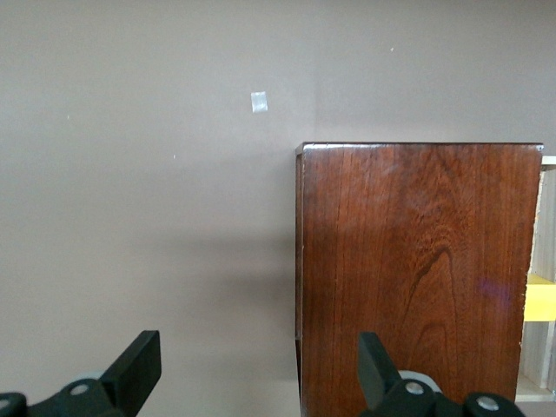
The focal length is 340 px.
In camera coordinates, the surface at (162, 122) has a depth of 55 cm.
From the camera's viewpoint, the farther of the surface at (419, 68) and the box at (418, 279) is the surface at (419, 68).
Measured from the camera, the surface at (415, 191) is 36 cm away.
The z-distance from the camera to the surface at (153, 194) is 57 cm.
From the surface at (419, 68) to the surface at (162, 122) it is 43 cm.
